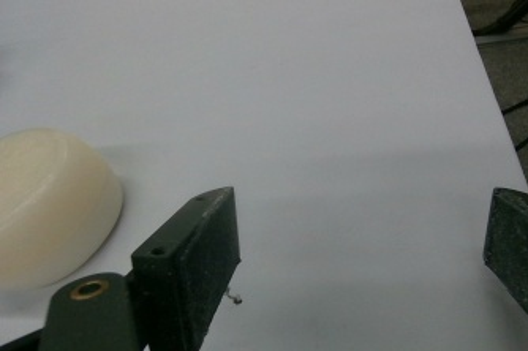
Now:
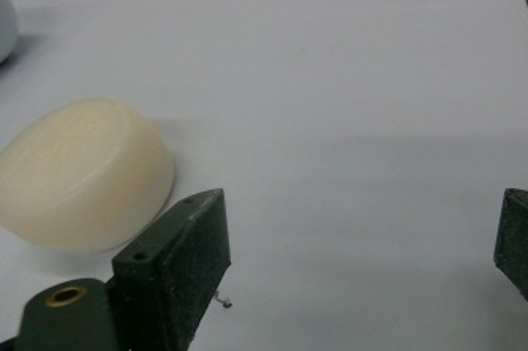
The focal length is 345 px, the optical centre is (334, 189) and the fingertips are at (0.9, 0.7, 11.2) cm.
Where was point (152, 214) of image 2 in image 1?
[96, 244]
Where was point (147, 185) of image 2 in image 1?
[90, 212]
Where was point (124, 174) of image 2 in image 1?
[61, 202]
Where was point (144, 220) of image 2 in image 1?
[87, 251]
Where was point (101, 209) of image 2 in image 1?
[37, 240]
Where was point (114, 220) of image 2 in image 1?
[53, 251]
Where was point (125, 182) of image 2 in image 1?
[63, 210]
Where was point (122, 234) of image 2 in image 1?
[64, 267]
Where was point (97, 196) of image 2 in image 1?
[31, 227]
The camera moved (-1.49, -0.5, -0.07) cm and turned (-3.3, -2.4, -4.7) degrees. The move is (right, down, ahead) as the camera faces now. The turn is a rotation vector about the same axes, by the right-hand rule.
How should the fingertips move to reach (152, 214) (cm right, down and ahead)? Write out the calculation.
Same point in image 1: (96, 244)
Lens distortion: small
Corrected for the turn = (96, 244) rotated by (3.3, 2.4, 4.7) degrees = (115, 204)
Parallax in x = 115 − 152 = -37 px
Pixels from centre = 115 − 334 = -219 px
Depth = (focal length × move right − pixels from centre × move ahead) / parallax = (345 × (-1.49) − (-219) × (-0.07)) / (-37) = (-514.05 − 15.33) / (-37) = -529.38 / (-37) = 14.3 cm
Right of the camera = (x − centre x) × depth / focal length = (152 − 334) × 14.3 / 345 = -7.5 cm
Down from the camera = (y − centre y) × depth / focal length = (214 − 189) × 14.3 / 345 = 1.0 cm
Offset = (right, down, depth) − fingertips = (-7.5, 1.0, 14.3) − (0.9, 0.7, 11.2) = (-8.4, 0.3, 3.1) cm
Between the fingers? no
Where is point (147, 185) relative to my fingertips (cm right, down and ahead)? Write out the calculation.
Same point in image 1: (90, 212)
Lens distortion: small
Corrected for the turn = (90, 212) rotated by (3.3, 2.4, 4.7) degrees = (111, 173)
Parallax in x = 111 − 147 = -36 px
Pixels from centre = 111 − 334 = -223 px
Depth = (focal length × move right − pixels from centre × move ahead) / parallax = (345 × (-1.49) − (-223) × (-0.07)) / (-36) = (-514.05 − 15.61) / (-36) = -529.66 / (-36) = 14.7 cm
Right of the camera = (x − centre x) × depth / focal length = (147 − 334) × 14.7 / 345 = -8.0 cm
Down from the camera = (y − centre y) × depth / focal length = (185 − 189) × 14.7 / 345 = -0.2 cm
Offset = (right, down, depth) − fingertips = (-8.0, -0.2, 14.7) − (0.9, 0.7, 11.2) = (-8.9, -0.9, 3.5) cm
Between the fingers? no
